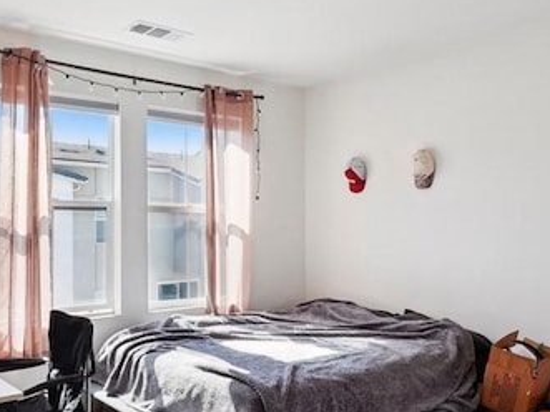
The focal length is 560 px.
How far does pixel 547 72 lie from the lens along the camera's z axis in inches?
149

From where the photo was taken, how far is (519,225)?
3880 millimetres

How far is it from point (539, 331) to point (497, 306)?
29cm

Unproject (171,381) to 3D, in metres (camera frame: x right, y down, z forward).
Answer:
(-0.53, 0.89, 2.79)

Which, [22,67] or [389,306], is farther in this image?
[389,306]

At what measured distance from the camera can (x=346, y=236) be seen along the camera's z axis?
195 inches

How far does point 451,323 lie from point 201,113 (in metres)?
2.41

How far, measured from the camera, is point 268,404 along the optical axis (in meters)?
2.47

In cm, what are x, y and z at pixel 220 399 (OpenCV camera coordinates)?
(-25, 89, 254)

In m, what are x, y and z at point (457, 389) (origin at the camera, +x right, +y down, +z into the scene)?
(1.07, 1.09, 3.43)

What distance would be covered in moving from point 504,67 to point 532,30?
0.26 meters

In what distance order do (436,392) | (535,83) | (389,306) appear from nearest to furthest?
(436,392)
(535,83)
(389,306)

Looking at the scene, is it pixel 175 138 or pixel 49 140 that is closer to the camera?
pixel 49 140

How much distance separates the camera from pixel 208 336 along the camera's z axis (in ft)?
11.3

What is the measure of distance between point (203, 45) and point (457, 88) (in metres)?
1.83

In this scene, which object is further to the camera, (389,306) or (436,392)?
(389,306)

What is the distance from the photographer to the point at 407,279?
14.7 feet

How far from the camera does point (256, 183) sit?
491 cm

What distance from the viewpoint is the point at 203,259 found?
4.55 m

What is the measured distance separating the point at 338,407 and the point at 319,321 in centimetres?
156

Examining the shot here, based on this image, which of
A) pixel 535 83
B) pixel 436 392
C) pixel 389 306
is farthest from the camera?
pixel 389 306

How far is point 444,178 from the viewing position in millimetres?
4297

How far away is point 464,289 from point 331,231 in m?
1.31
